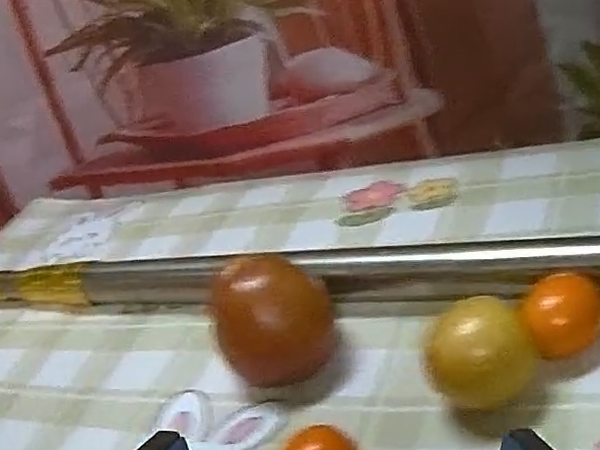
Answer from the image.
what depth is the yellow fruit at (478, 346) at roughly 0.291 m
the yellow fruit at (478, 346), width roughly 0.042 m
